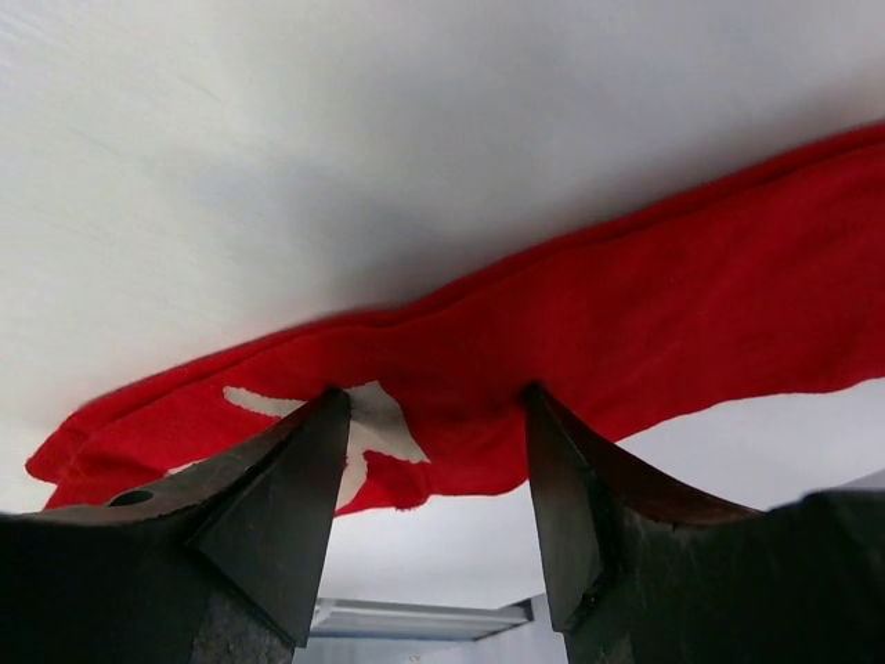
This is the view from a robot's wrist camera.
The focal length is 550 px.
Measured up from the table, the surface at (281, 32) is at 0 in.
